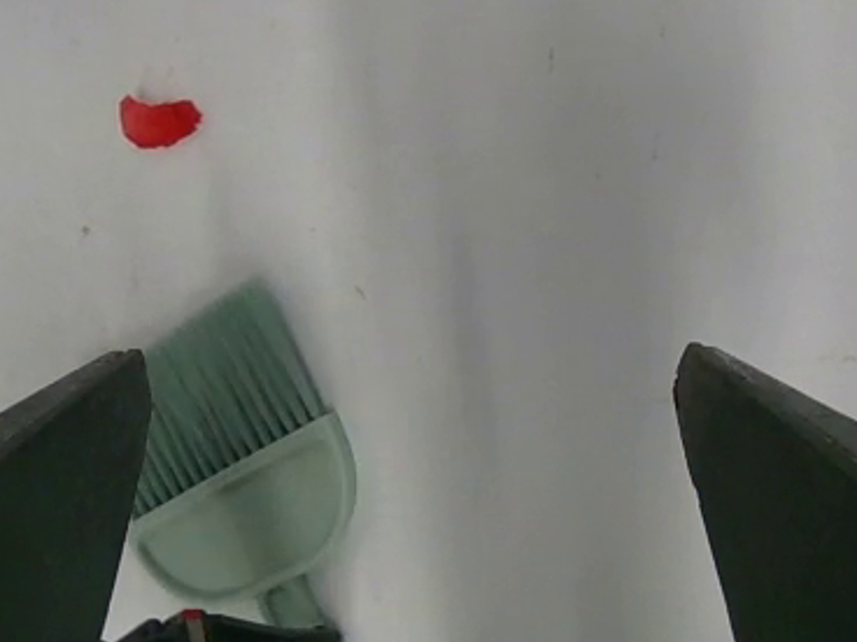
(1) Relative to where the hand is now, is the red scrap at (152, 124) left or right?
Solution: Left
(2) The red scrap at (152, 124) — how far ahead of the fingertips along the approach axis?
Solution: Around 20.9 cm
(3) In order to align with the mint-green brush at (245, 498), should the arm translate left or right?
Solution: Left
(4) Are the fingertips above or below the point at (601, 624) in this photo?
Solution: Above
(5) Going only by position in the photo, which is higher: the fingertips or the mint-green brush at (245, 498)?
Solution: The fingertips
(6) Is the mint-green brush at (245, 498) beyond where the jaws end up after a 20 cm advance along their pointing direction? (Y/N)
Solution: N
